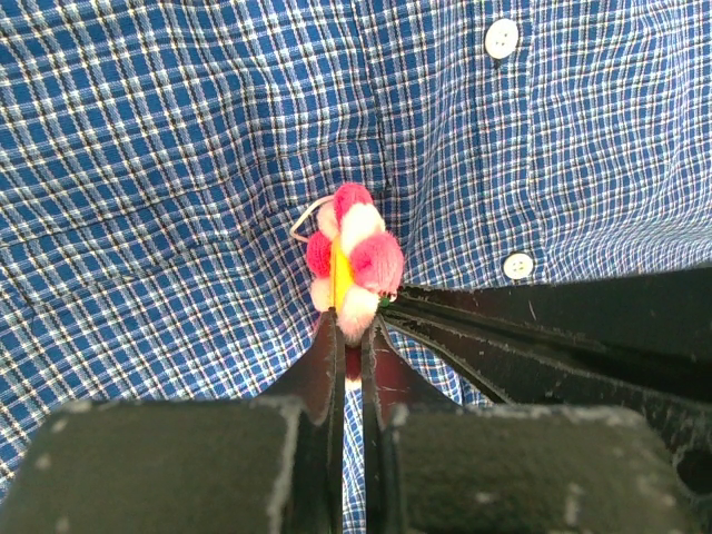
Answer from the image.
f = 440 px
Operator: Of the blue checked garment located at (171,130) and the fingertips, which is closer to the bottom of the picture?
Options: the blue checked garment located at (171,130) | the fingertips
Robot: the fingertips
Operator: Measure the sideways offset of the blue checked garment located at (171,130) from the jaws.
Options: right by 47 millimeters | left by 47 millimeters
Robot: left by 47 millimeters
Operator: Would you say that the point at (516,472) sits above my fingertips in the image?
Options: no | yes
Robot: no
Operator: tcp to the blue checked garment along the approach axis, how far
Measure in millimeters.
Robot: 18 millimeters
